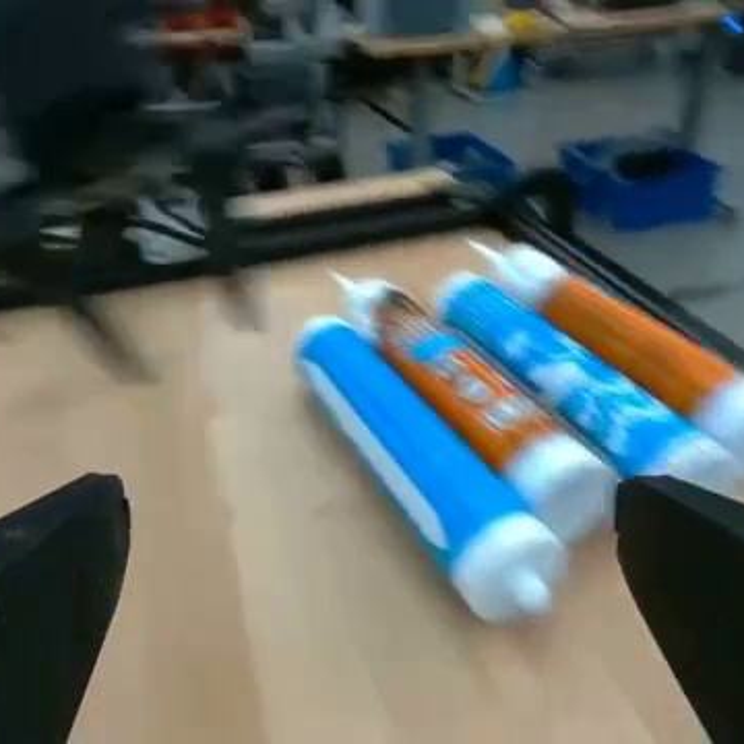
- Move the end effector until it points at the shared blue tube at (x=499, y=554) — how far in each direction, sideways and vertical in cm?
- 7.0 centimetres right and 11.4 centimetres down
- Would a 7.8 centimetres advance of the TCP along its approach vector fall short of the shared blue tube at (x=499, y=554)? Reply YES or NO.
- YES
